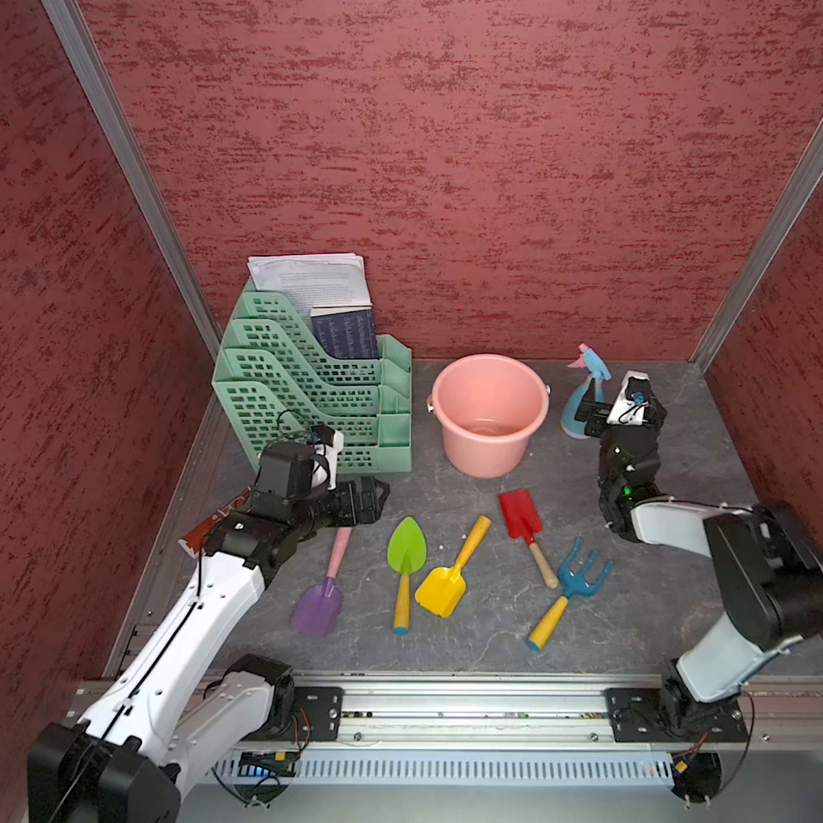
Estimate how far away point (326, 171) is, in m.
0.898
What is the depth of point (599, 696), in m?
0.800
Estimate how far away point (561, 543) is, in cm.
93.5
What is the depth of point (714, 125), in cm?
83.9
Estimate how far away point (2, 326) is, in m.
0.632
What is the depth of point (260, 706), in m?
0.621
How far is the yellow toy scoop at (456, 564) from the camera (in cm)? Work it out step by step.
Endpoints: (428, 611), (485, 516)
Actual size ≈ 19.6 cm
Size in the image = √((485 − 428)² + (611 − 516)²) = 111 px
Focal length ≈ 500 px
Depth = focal length × actual size / size in the image = 500 × 19.6 / 111 = 88.3 cm
